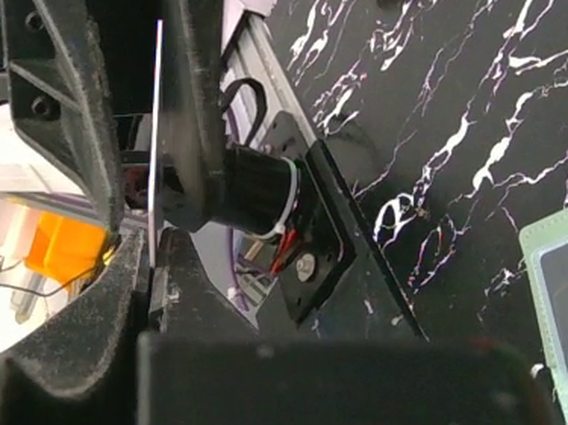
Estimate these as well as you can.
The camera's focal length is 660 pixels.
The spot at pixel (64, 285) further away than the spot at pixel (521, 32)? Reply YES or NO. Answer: YES
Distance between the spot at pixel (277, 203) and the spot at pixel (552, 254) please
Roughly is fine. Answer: about 0.23 m
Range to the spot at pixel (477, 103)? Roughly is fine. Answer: about 0.36 m
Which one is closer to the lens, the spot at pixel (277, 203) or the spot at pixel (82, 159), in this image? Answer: the spot at pixel (82, 159)
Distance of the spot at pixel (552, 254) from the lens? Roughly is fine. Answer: about 0.28 m
